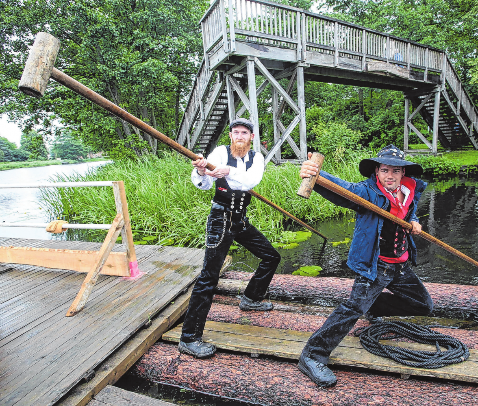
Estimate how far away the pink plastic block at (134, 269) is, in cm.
336.9
